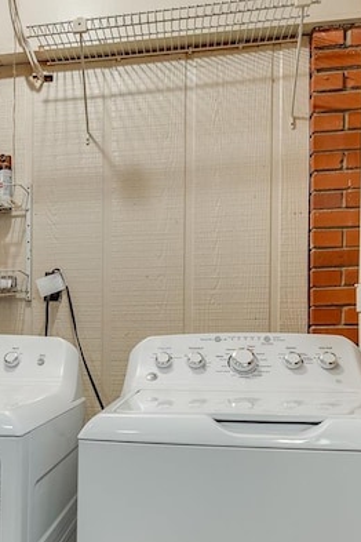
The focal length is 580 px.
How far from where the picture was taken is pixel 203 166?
2.18m

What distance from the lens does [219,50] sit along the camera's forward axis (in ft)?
7.34

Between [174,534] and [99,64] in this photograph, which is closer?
[174,534]

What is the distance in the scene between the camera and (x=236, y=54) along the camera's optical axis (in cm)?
223

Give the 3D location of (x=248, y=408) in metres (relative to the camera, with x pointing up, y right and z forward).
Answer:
(-0.28, 0.13, 1.17)

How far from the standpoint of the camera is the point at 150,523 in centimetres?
99

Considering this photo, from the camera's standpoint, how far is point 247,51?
224 centimetres

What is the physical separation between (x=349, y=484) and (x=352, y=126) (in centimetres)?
145

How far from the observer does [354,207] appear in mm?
2127

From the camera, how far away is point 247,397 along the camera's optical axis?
4.63 ft

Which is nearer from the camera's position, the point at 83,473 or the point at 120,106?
the point at 83,473

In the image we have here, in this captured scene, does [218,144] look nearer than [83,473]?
No

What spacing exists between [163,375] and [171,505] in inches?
24.6

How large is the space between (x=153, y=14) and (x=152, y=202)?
2.09 ft

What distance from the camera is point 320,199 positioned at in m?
2.14

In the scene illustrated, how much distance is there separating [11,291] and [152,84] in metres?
0.92

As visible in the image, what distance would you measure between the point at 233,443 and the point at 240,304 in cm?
114

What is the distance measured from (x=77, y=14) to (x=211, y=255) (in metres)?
1.00

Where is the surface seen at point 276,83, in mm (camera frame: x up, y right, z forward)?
(640, 312, 2221)

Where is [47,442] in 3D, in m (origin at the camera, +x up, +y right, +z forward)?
(-0.39, -0.30, 1.23)

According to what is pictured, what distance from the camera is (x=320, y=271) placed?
2.12 m
